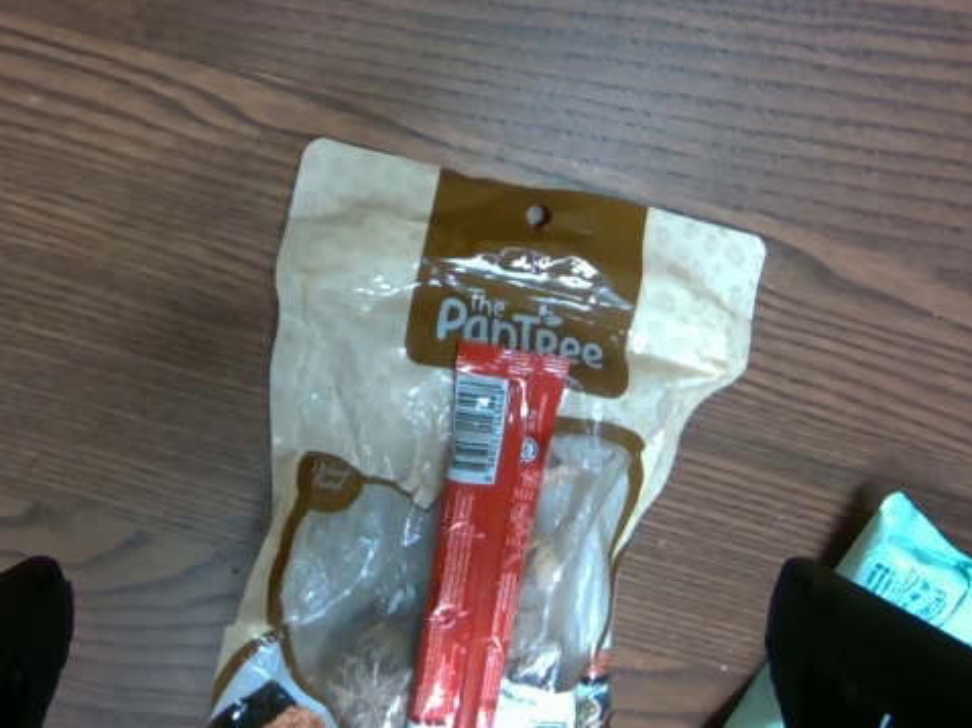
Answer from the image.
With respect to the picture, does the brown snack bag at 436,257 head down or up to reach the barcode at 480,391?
down
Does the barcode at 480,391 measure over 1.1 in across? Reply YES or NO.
NO.
